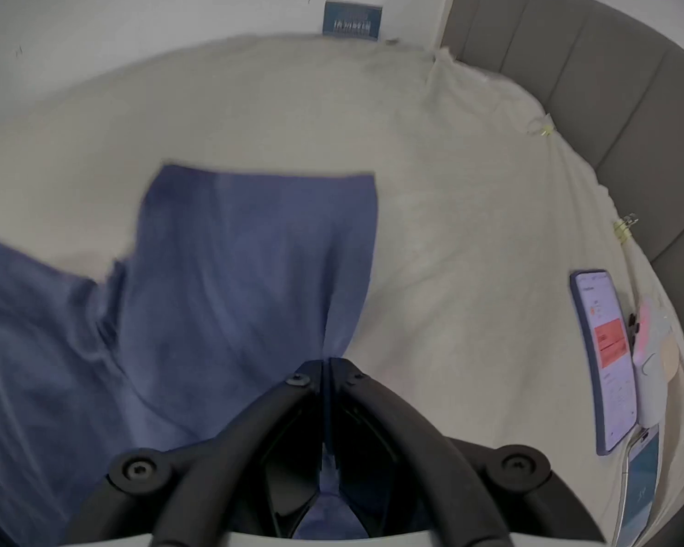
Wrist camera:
true distance point <461, 358> to point <183, 415> = 16.4 cm
true distance point <399, 372> to point <538, 103> = 49.2 cm
true distance point <463, 183> to point <227, 204> = 20.4 cm
